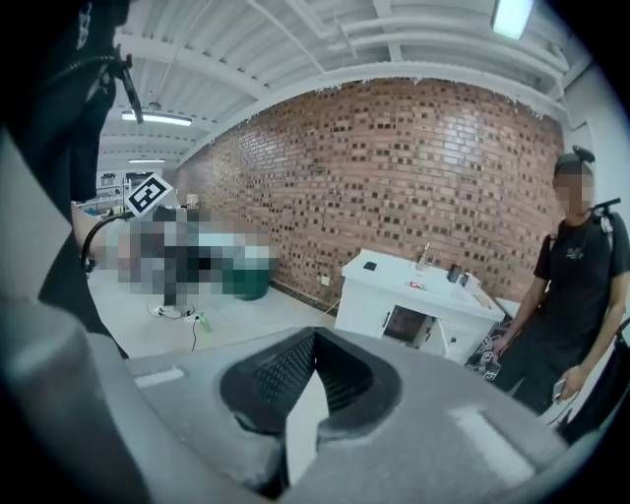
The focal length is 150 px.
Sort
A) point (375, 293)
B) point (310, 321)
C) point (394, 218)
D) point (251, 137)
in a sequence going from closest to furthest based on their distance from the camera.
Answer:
1. point (375, 293)
2. point (394, 218)
3. point (310, 321)
4. point (251, 137)

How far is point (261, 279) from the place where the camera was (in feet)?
5.384

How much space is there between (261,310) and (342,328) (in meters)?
0.952

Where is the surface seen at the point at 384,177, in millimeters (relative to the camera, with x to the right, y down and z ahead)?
(562, -614, 1073)

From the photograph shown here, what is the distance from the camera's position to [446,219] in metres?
0.900

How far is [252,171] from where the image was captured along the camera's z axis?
1822 millimetres

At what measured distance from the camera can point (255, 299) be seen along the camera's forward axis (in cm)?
170.0

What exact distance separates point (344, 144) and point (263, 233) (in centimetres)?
142.3

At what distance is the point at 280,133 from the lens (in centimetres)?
147.7

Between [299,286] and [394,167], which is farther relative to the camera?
[299,286]

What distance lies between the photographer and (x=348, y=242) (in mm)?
1353

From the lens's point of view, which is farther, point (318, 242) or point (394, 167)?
point (318, 242)

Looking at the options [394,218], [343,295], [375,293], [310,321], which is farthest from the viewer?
[310,321]

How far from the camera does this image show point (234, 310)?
4.793 feet

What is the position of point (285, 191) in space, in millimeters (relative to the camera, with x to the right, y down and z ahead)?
(-330, -698, 1599)

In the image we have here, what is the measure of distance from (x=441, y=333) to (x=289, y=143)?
208.4 cm

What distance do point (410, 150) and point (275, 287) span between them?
2125 millimetres

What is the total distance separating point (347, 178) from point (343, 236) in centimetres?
53.0

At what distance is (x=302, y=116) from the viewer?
1288mm

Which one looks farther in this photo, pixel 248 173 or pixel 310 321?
pixel 248 173

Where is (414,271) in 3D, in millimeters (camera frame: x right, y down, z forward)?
(767, 139, 1019)

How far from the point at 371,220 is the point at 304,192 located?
741 mm

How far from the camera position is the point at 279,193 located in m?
1.657
